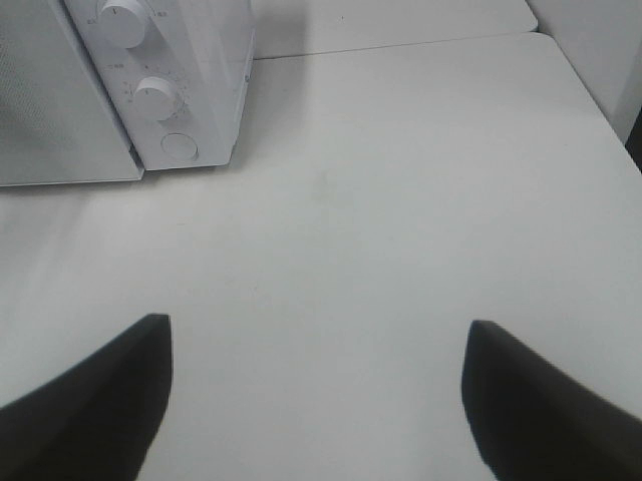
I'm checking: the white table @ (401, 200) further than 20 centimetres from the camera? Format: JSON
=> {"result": true}
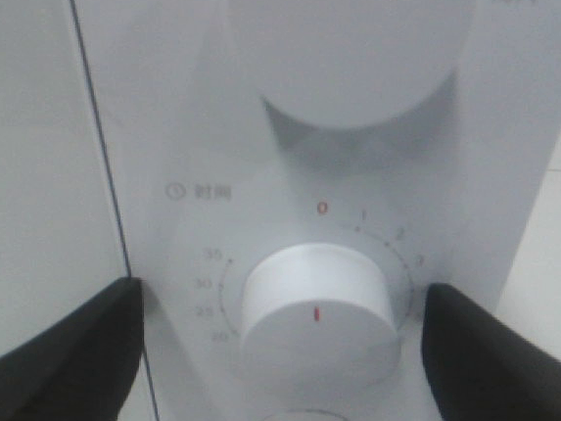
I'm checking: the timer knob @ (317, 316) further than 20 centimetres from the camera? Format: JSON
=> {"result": false}
